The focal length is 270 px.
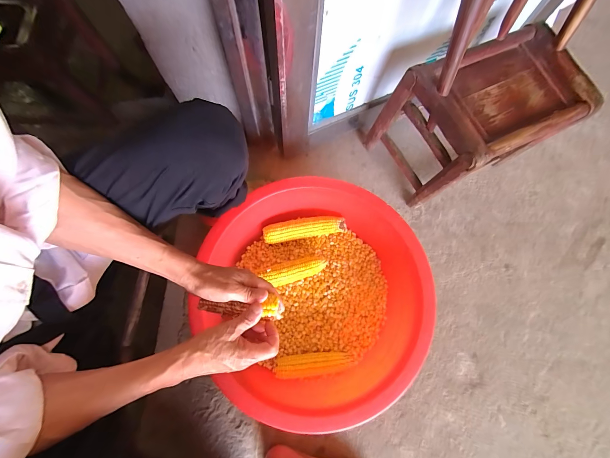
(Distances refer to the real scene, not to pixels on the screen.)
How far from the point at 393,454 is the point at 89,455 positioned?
60.0 centimetres

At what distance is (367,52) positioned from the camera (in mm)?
580

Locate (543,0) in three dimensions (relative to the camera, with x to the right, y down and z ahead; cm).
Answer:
(66.0, -63.2, 73.4)

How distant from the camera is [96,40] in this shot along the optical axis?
2.736 ft

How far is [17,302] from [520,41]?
0.971 metres

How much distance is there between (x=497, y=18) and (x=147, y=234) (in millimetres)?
936

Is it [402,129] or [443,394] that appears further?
[402,129]

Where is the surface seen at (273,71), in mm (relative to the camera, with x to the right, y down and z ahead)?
(-65, -329, 553)

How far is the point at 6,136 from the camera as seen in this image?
9.83 inches

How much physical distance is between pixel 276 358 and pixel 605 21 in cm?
169.7

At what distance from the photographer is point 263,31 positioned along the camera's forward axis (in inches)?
18.70

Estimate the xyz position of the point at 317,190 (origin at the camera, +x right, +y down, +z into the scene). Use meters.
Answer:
(0.031, -0.095, 0.648)

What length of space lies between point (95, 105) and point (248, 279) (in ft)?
2.709

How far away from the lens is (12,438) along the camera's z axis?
24.9 centimetres

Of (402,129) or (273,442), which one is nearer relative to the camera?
(273,442)

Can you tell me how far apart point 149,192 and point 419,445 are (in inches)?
30.44

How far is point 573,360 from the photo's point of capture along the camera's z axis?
2.234 ft

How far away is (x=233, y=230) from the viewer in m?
0.601

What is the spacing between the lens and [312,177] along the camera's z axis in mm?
652

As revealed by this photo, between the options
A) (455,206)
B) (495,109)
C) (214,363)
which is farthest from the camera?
(455,206)

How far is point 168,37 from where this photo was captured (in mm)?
546

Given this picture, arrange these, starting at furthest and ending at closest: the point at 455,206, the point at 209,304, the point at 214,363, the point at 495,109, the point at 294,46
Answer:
the point at 455,206 → the point at 495,109 → the point at 294,46 → the point at 209,304 → the point at 214,363

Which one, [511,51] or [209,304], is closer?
[209,304]
